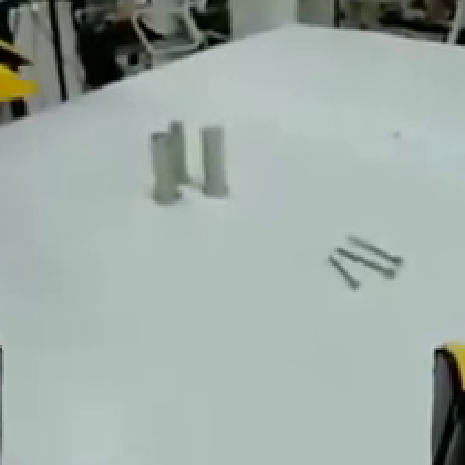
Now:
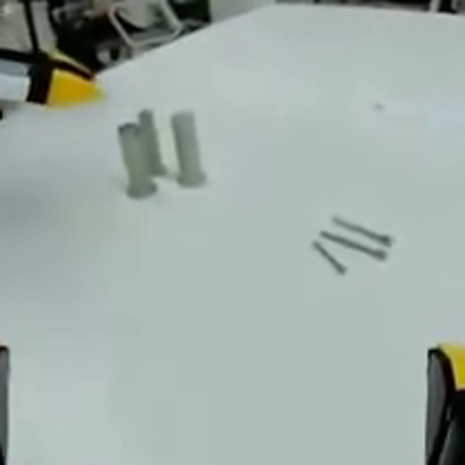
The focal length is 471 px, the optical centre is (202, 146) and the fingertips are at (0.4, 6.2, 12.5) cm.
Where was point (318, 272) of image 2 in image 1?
[332, 287]
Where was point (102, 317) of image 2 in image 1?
[122, 315]
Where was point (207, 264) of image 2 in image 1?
[227, 271]
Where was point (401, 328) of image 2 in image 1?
[407, 347]
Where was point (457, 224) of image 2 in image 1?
[464, 251]
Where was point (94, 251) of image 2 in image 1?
[117, 252]
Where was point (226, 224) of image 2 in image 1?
[246, 235]
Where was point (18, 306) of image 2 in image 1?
[37, 300]
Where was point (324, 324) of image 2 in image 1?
[336, 335]
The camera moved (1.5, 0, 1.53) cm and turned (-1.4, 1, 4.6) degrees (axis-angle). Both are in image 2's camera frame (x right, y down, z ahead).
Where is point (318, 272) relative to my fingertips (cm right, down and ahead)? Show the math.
Match in image 1: (332, 287)
Lens distortion: too large to triangulate
Depth ≈ 29.5 cm
Right of the camera ≈ 7.6 cm
Down from the camera ≈ 8.2 cm
From the fingertips = (right, down, depth) − fingertips = (7.6, 8.2, 29.5) − (0.4, 6.2, 12.5) = (7.2, 2.0, 17.0) cm
Between the fingers? no
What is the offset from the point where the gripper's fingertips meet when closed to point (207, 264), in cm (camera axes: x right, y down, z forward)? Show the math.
Match in image 1: (227, 271)
Lens distortion: small
Corrected for the turn = (227, 271) rotated by (1.4, -1, -4.6) degrees = (228, 257)
Shift in x = 228 − 207 = 21 px
Pixels from centre = 228 − 202 = 26 px
Depth = (focal length × move right − pixels from centre × move ahead) / shift = (471 × 1.5 − 26 × 1.53) / 21 = (706.5 − 39.78) / 21 = 666.72 / 21 = 31.7 cm
Right of the camera ≈ 0.3 cm
Down from the camera ≈ 8.1 cm
From the fingertips = (right, down, depth) − fingertips = (0.3, 8.1, 31.7) − (0.4, 6.2, 12.5) = (-0.1, 1.9, 19.2) cm
Between the fingers? no
